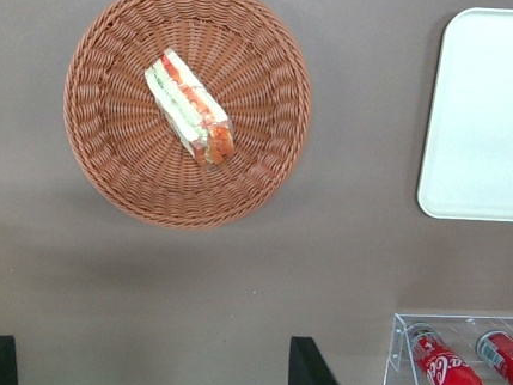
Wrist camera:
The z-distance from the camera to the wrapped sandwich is 0.48 metres.
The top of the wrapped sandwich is 0.14 metres above the table.
